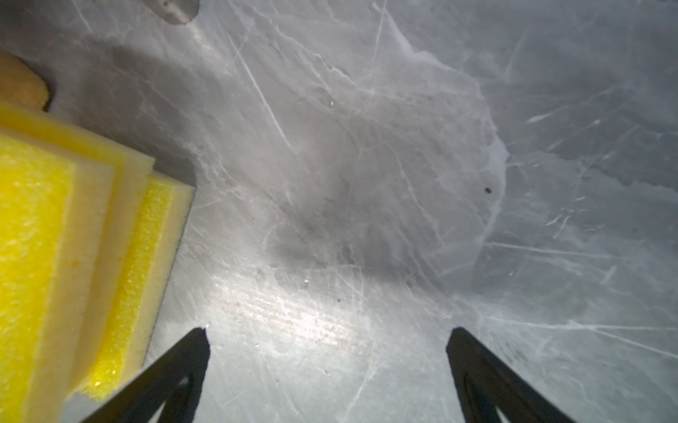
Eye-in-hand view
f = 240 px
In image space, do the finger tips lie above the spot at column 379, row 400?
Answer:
Yes.
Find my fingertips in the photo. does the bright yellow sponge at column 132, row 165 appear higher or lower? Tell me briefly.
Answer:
The bright yellow sponge at column 132, row 165 is higher in the photo.
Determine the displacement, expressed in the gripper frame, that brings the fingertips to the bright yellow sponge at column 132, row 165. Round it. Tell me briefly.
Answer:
9 cm to the left, 6 cm up and 4 cm forward in the gripper frame.
